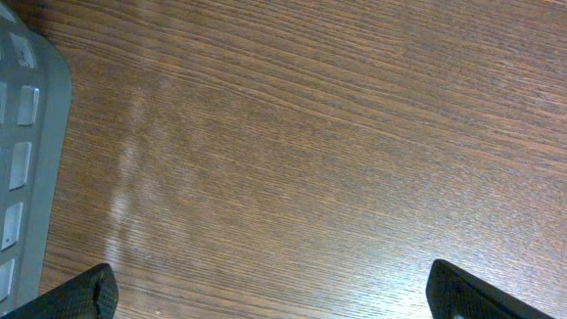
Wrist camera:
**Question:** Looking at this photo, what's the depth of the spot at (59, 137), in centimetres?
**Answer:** 21.1 centimetres.

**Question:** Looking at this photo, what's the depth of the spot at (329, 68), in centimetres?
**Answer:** 21.4 centimetres.

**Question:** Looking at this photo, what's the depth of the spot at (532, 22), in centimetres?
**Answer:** 20.8 centimetres.

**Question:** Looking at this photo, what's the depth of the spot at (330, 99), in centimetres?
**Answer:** 21.6 centimetres.

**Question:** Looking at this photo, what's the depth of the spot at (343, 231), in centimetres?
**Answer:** 22.7 centimetres.

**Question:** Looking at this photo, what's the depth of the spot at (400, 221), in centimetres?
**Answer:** 22.5 centimetres.

